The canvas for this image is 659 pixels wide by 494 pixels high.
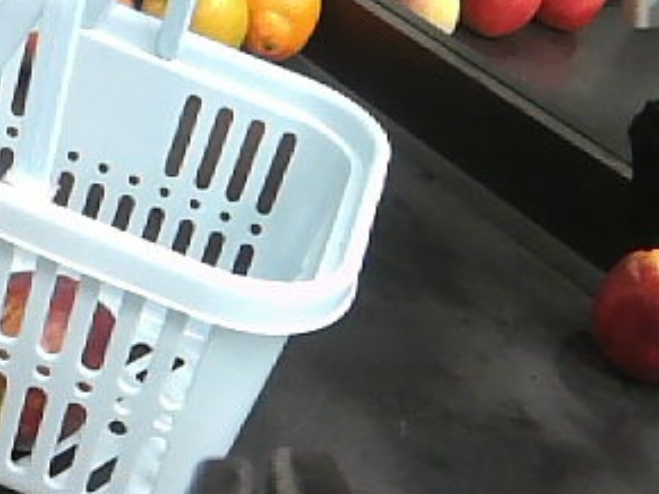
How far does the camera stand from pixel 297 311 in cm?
38.1

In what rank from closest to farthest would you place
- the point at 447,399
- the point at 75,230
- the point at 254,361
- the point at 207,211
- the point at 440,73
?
the point at 75,230
the point at 254,361
the point at 207,211
the point at 447,399
the point at 440,73

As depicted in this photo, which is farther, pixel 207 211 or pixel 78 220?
pixel 207 211

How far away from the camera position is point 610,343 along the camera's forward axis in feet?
2.34

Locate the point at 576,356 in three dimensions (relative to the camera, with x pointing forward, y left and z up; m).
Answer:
(0.724, -0.156, -0.070)

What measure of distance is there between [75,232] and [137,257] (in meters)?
0.02

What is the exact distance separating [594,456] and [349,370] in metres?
0.15

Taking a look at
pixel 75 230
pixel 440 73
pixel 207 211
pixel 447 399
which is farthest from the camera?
pixel 440 73

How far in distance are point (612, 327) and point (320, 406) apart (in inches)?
8.68

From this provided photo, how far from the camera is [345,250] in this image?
0.43m

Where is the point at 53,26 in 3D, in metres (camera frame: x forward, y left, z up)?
(0.331, 0.083, 0.066)

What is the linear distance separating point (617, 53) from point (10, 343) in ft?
3.74

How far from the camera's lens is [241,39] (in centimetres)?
88.7

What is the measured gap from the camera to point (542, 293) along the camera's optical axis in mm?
782

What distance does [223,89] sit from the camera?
533 mm

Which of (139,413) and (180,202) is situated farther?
(180,202)

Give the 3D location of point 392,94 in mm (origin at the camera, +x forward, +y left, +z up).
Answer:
(948, -52, 129)

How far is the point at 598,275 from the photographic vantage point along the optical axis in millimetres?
840

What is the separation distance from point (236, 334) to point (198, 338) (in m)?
0.01

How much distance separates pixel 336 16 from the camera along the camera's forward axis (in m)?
0.97

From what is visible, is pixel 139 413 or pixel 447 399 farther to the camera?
pixel 447 399

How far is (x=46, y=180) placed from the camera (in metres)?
0.37
